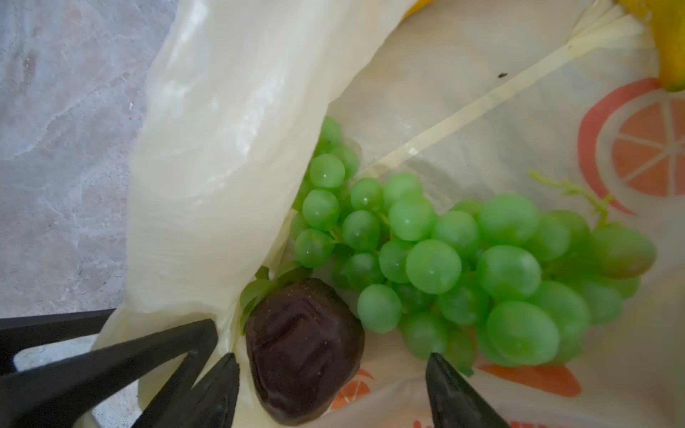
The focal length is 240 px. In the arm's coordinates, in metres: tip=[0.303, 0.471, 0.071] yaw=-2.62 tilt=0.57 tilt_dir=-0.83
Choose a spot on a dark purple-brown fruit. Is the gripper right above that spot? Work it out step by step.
Dark purple-brown fruit: at (303, 352)
Spot straight below the gripper: (333, 362)
Offset right in the image ≈ -0.012 m
Offset up in the image ≈ 0.003 m
Image right, in the arm's axes = (cos(yaw), sin(yaw)) = (cos(-2.62), sin(-2.62)) = (-0.867, -0.498)
Image up, in the arm's axes = (-sin(yaw), cos(yaw)) = (0.498, -0.867)
Move = offset right × image right + offset up × image up = -0.012 × (-0.867, -0.498) + 0.003 × (0.498, -0.867) = (0.012, 0.003) m
Goal = tip + move = (0.303, 0.471) + (0.012, 0.003) = (0.315, 0.474) m
Distance to move = √(0.012² + 0.003²) = 0.012 m
Lined up (within 0.02 m)? 0.012 < 0.02, so yes
